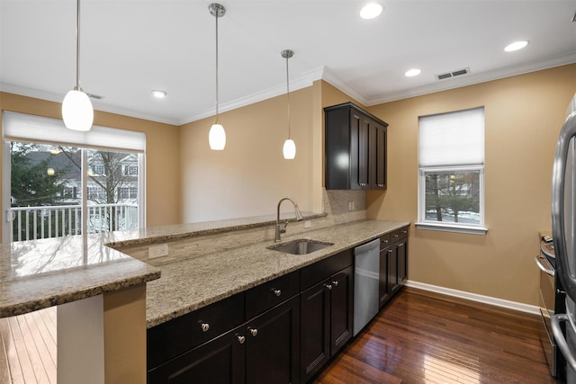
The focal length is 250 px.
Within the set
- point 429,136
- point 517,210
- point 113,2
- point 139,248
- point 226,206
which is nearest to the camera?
point 139,248

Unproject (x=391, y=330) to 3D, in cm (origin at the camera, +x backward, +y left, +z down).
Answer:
(-256, -104, 139)

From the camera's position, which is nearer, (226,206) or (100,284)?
(100,284)

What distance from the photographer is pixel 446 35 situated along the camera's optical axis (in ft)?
7.79

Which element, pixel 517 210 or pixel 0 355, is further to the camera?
pixel 517 210

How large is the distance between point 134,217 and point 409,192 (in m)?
4.83

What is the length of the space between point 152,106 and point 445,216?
16.2 feet

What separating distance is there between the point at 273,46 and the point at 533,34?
2.42 metres

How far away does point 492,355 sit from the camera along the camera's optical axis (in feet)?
7.15

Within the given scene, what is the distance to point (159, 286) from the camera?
4.33 ft

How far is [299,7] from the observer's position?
2002mm

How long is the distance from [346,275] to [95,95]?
435cm

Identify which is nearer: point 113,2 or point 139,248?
point 139,248

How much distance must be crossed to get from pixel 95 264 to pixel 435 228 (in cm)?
375

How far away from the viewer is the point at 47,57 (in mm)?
2727

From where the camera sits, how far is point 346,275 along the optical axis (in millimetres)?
2211

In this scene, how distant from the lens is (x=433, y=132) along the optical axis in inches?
141

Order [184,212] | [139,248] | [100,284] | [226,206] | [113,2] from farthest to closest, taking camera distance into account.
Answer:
[184,212], [226,206], [113,2], [139,248], [100,284]

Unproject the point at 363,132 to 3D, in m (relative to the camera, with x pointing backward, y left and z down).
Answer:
(-3.23, -0.95, -0.75)

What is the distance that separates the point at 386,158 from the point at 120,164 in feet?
15.1

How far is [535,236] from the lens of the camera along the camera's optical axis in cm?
286

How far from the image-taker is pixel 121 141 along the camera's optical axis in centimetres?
446

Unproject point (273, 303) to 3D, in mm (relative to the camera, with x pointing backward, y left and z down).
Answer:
(-1511, 88, 662)
